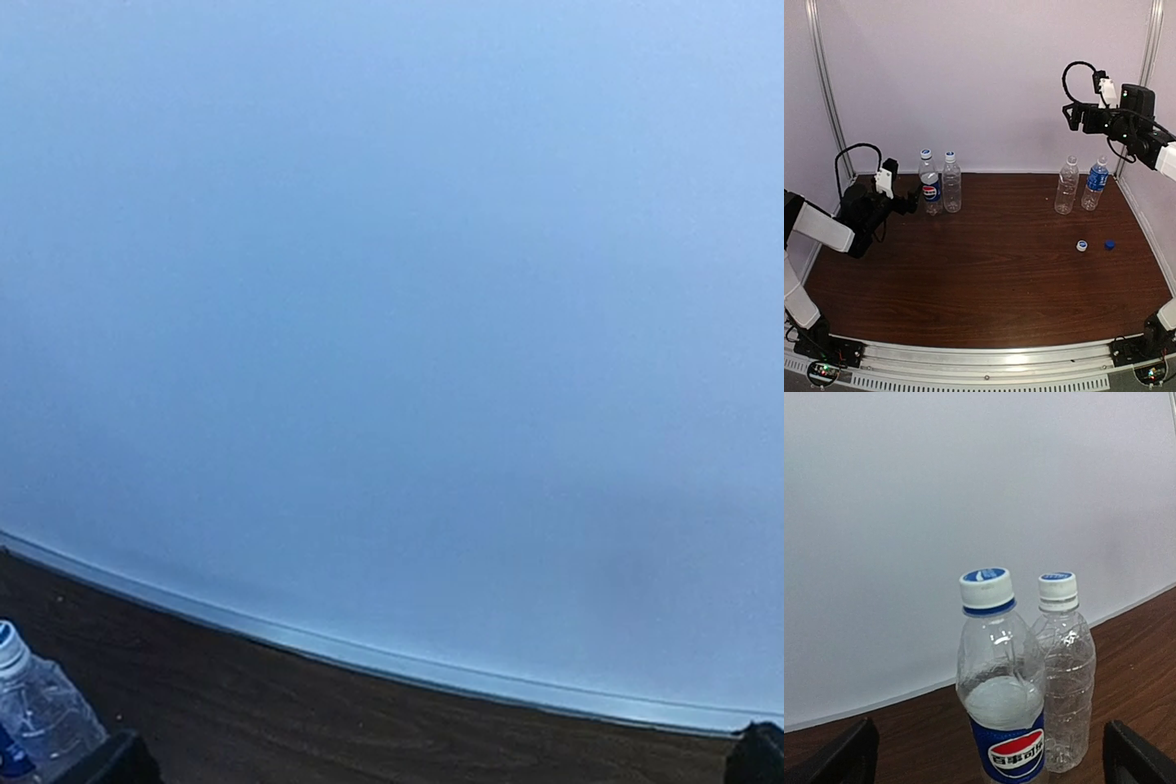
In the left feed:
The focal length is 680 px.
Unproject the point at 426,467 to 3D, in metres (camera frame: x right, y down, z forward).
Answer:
(0.024, 0.052, 0.471)

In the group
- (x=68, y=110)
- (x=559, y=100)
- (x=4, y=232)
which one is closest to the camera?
(x=559, y=100)

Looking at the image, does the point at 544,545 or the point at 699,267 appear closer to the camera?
the point at 699,267

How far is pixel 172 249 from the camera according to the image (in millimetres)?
465

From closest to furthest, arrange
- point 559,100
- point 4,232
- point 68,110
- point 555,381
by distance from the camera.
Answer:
1. point 559,100
2. point 555,381
3. point 68,110
4. point 4,232

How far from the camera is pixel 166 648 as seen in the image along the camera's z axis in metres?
0.621

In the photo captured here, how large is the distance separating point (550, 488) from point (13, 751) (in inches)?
17.67

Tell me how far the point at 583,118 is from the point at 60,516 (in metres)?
0.701

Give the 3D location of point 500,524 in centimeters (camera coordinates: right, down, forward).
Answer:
(7.7, 9.4, 47.2)

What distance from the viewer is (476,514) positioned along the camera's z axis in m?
0.475

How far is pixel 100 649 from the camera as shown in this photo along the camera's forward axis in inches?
24.51

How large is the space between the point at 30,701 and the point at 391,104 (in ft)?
1.418

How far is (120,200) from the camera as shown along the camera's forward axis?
463mm

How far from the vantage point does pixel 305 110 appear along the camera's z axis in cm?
37.6

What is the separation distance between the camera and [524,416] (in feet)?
1.381

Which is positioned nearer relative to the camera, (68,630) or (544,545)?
(544,545)

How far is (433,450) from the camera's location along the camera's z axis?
46.2cm

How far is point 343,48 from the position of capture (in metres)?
0.348

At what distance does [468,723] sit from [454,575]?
0.130m

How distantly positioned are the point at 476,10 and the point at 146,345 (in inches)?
14.10

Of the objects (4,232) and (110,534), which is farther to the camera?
(110,534)

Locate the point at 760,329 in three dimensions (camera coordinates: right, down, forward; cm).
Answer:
(20.2, -3.6, 33.2)

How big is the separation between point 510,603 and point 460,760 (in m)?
0.135
